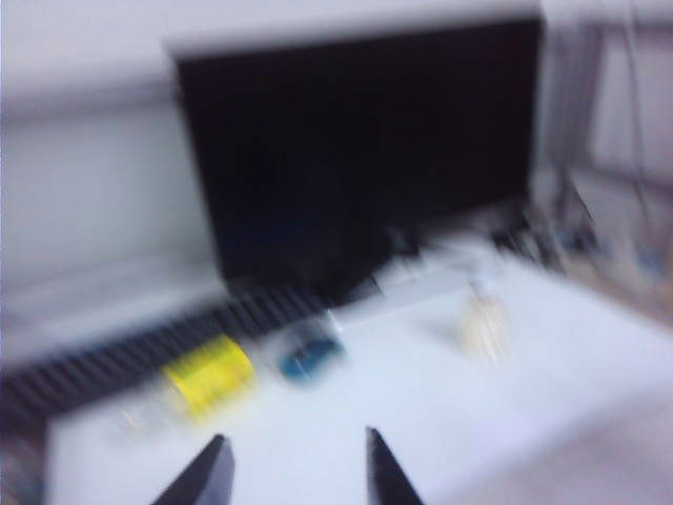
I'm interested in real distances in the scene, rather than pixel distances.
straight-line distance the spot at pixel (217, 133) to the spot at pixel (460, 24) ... 35.8 centimetres.
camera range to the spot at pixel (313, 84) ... 59.7 centimetres.
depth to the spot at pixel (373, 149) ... 67.4 centimetres.
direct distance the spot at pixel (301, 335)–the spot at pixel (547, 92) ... 68.8 centimetres.
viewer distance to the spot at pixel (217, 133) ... 57.1 centimetres.
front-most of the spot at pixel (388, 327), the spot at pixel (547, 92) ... The spot at pixel (388, 327).
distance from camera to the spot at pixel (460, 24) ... 64.9 centimetres.
